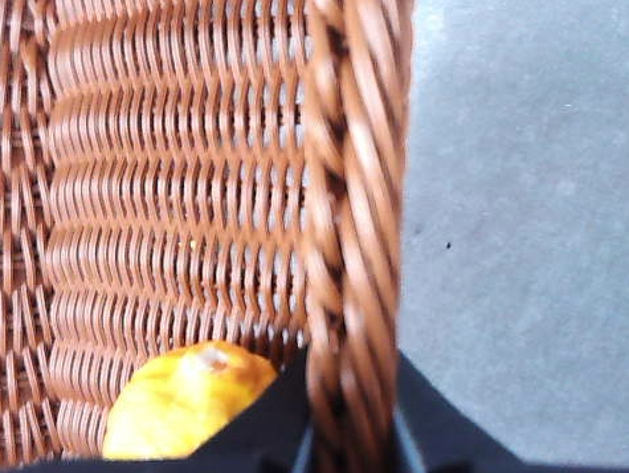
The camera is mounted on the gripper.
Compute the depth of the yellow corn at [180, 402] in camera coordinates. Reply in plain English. In this image, the depth of the yellow corn at [180, 402] is roughly 15.1 cm.
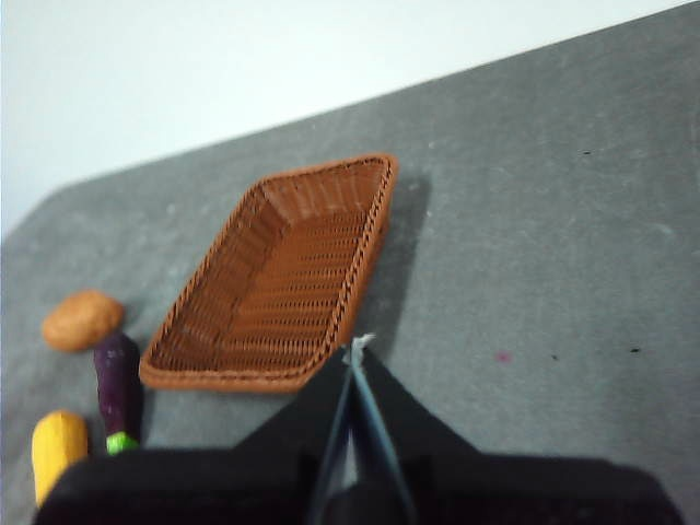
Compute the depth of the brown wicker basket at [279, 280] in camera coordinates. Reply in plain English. In this image, the depth of the brown wicker basket at [279, 280] is roughly 53.5 cm.
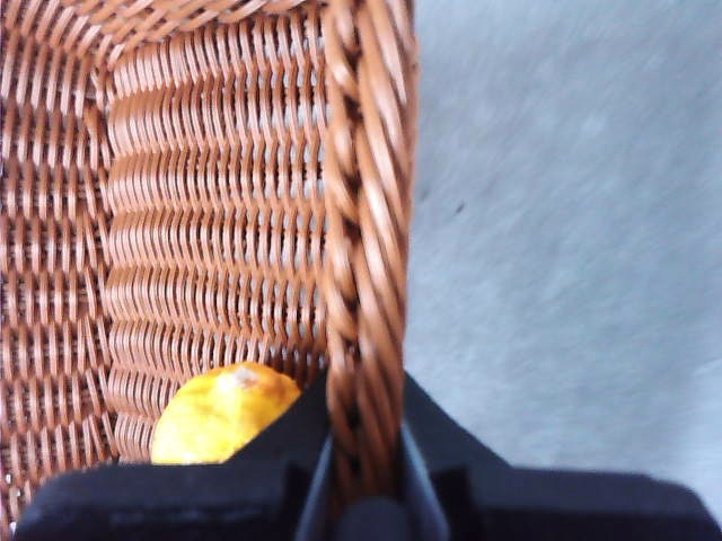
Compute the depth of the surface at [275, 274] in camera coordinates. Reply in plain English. In this image, the depth of the surface at [275, 274] is roughly 17.5 cm.
